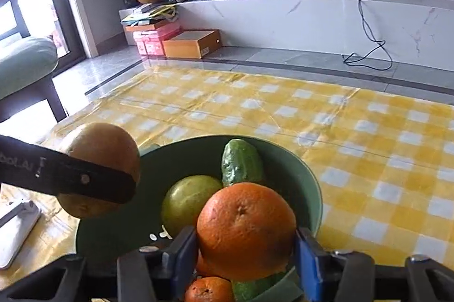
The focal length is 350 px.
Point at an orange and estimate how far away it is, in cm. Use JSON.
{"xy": [245, 224], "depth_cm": 13.5}
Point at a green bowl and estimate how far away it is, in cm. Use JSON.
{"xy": [103, 239], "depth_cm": 28.3}
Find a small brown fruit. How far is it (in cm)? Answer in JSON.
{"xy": [106, 144], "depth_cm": 20.1}
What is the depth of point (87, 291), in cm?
8.3
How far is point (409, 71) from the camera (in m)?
1.461
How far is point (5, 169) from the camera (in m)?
0.119
